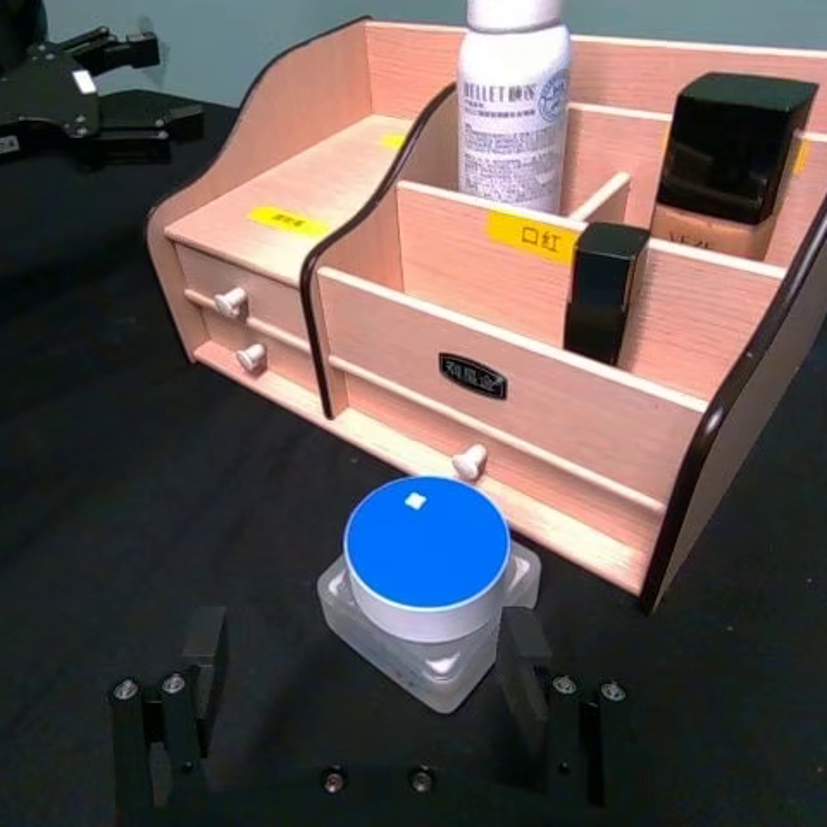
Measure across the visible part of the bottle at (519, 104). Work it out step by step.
Real size ≈ 4.1 cm
Endpoints: (460, 101), (566, 107)
Size in pixels = √((566 - 460)² + (107 - 101)²) = 106 px
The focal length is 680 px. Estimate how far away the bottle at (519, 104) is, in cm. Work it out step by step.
Distance = focal length · real size / size in pixels = 680 · 4.1 / 106 = 26.3 cm
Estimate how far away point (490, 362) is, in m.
0.245
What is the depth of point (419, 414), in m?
0.300
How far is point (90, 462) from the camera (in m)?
0.350
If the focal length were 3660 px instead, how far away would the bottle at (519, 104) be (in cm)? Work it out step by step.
Distance = focal length · real size / size in pixels = 3660 · 4.1 / 106 = 141.6 cm
